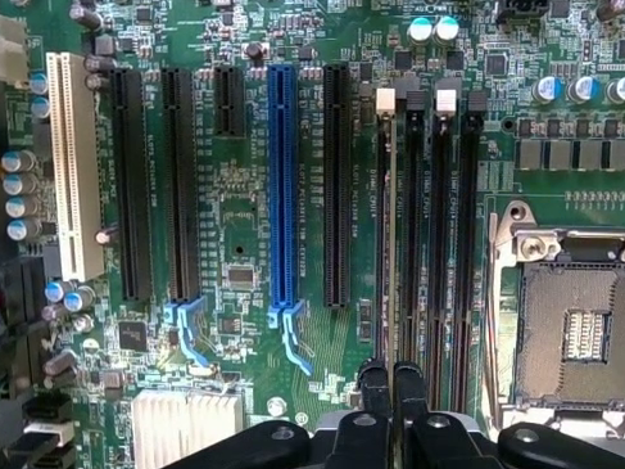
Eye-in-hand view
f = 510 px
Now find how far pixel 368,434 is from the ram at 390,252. 9.7 cm
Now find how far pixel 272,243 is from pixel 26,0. 13.4 cm
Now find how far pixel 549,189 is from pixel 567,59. 4.7 cm
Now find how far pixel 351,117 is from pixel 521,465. 13.2 cm
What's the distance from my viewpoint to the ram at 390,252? 19.0 cm
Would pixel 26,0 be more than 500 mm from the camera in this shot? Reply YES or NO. NO
